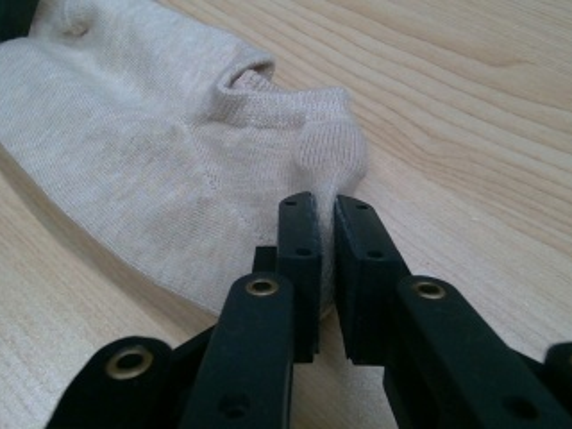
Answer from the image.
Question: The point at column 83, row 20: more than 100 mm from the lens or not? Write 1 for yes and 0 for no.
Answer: 1

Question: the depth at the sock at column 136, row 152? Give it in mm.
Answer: about 109 mm

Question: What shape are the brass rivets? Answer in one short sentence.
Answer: The brass rivets are round rings.

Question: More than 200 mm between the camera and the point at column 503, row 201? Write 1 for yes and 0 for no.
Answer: 0

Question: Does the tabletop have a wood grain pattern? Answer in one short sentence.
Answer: Yes, it has a visible wood grain pattern.

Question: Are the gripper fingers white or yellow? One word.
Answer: Black

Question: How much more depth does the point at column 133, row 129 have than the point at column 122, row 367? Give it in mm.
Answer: about 57 mm

